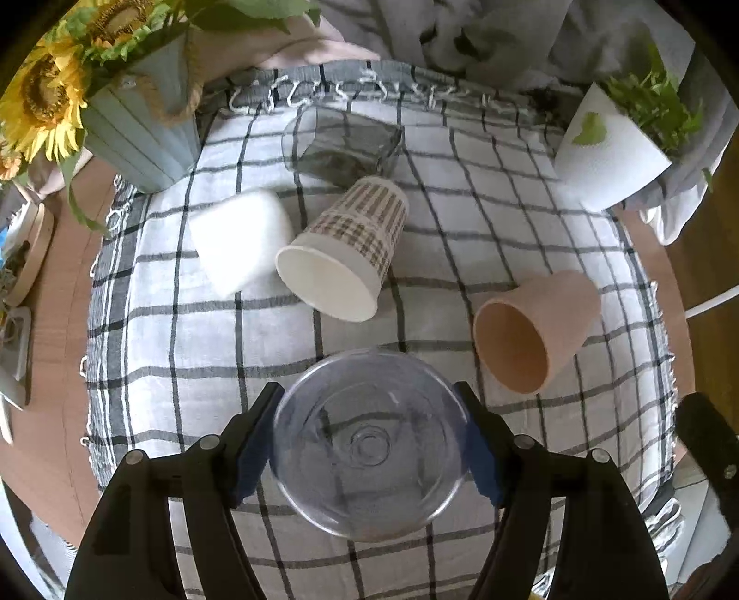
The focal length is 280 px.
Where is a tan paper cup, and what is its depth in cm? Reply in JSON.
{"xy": [553, 327], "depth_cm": 14.8}
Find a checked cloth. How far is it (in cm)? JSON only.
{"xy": [178, 359], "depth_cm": 18.7}
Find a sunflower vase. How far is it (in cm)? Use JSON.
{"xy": [152, 151], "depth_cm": 18.1}
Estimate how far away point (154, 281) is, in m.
0.203
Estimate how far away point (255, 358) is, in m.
0.195
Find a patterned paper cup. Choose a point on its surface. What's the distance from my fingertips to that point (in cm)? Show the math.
Where the fingertips would meet: pixel (365, 386), depth ≈ 13.1 cm
Patterned paper cup: pixel (335, 265), depth ≈ 15.1 cm
Ahead = object depth − fingertip depth = 15.1 − 13.1 = 2.0 cm
Right of the fingertips ≈ -1.7 cm
Down from the fingertips ≈ -6.0 cm
Total distance = √(ahead² + right² + down²) = √(2.0² + (-1.7)² + (-6.0)²) = 6.5 cm
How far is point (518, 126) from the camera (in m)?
0.309
